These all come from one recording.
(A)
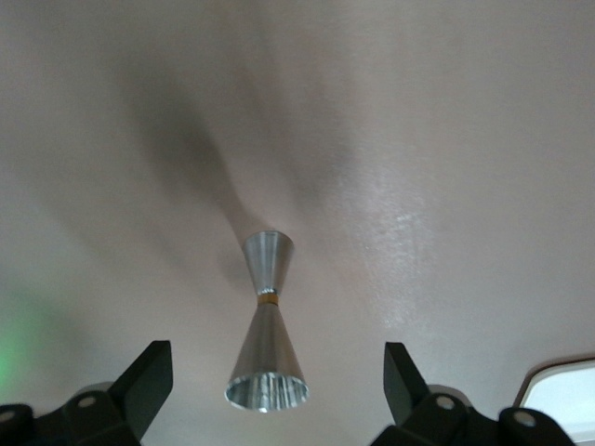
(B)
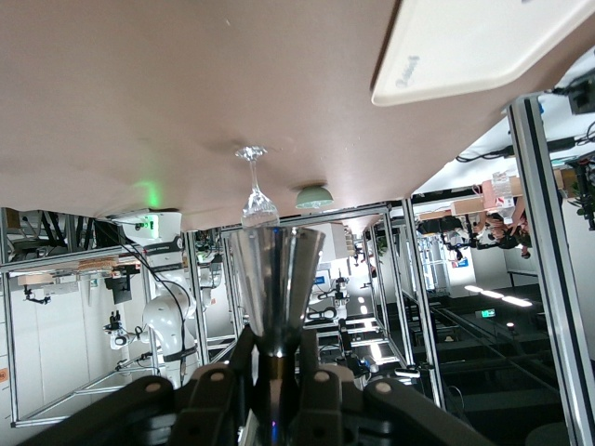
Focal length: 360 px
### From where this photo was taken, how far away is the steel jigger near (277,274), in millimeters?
About 142 millimeters.

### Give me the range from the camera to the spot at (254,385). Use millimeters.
About 141 millimeters.

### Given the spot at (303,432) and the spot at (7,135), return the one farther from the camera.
The spot at (7,135).

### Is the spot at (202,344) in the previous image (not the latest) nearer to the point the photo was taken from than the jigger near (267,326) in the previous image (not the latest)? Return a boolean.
False

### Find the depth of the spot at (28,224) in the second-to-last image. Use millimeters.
About 254 millimeters.

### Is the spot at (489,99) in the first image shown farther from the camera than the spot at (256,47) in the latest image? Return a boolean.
False

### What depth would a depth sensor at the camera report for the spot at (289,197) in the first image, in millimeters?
About 254 millimeters.

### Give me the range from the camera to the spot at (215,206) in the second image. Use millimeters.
About 1350 millimeters.

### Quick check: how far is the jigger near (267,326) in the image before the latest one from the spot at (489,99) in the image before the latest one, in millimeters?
About 192 millimeters.

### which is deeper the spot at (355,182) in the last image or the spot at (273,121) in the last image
The spot at (355,182) in the last image.

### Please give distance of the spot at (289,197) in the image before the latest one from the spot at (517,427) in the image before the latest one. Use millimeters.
About 189 millimeters.

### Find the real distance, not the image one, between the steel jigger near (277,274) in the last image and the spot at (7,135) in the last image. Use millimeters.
About 567 millimeters.

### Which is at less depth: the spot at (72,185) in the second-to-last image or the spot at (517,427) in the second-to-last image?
The spot at (517,427) in the second-to-last image.

